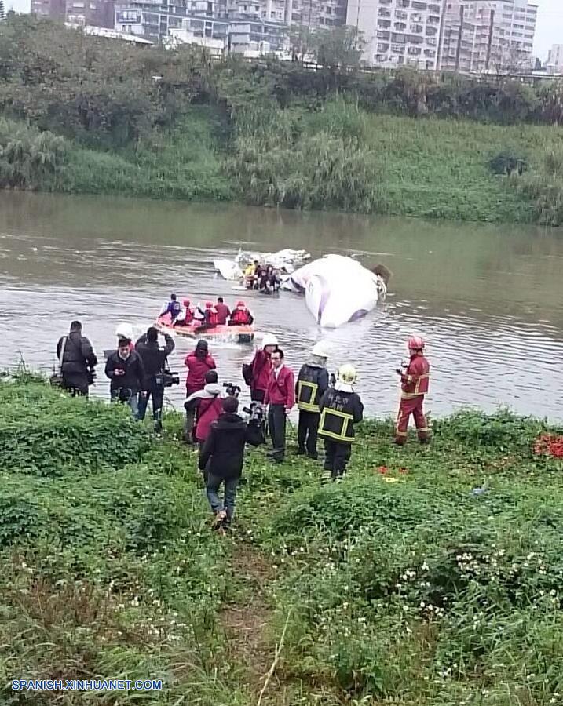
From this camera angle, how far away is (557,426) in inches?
581

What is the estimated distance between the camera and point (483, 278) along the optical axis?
35.3 metres

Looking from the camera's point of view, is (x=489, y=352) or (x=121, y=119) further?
(x=121, y=119)

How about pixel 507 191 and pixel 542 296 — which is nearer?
pixel 542 296

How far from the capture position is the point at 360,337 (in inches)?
944

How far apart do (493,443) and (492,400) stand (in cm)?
469

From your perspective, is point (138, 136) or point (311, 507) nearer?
point (311, 507)

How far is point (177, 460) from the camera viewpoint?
11.4 m

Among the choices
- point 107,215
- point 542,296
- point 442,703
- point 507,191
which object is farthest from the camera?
point 507,191

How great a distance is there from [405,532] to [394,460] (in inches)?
173

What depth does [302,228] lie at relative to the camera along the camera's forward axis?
48062 millimetres

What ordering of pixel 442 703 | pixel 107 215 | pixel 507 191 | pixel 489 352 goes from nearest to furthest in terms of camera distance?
pixel 442 703 → pixel 489 352 → pixel 107 215 → pixel 507 191

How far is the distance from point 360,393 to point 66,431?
8.38 metres

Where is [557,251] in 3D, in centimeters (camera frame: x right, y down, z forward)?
(1378, -508, 4644)

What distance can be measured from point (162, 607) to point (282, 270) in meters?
26.1

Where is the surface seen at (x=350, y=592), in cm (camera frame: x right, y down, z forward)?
(54, 187, 723)

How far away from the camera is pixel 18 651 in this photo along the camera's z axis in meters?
5.39

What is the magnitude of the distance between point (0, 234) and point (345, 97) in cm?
4257

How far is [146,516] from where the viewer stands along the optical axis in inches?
332

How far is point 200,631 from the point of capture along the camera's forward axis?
21.0ft

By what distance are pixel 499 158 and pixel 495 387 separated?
167ft

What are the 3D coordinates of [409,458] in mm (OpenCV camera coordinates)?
(1789, 1476, 12984)

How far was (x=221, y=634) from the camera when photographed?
6.53 meters
